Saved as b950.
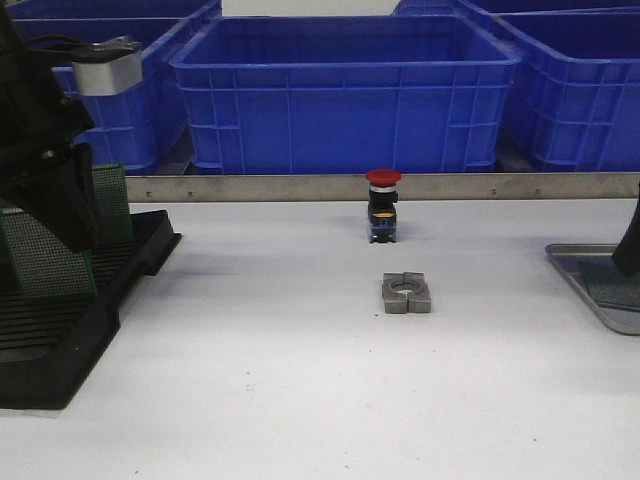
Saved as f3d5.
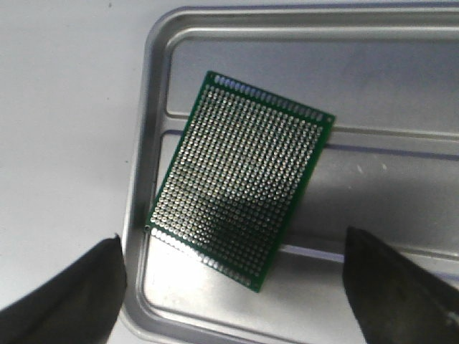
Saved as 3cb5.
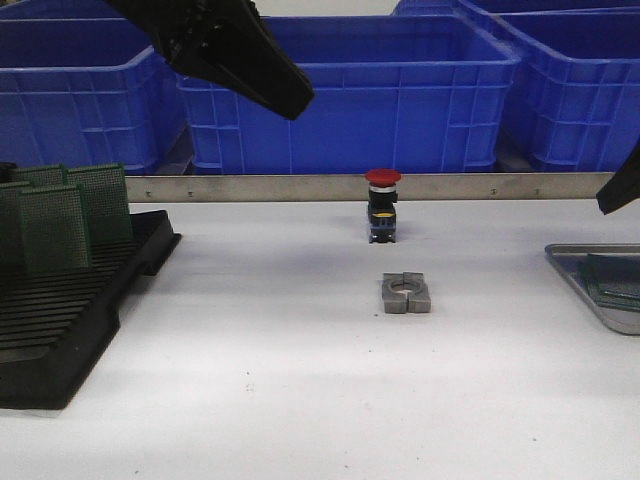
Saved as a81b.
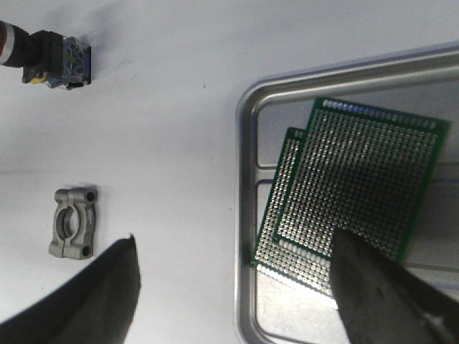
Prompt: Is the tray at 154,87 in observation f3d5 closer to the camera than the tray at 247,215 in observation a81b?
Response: yes

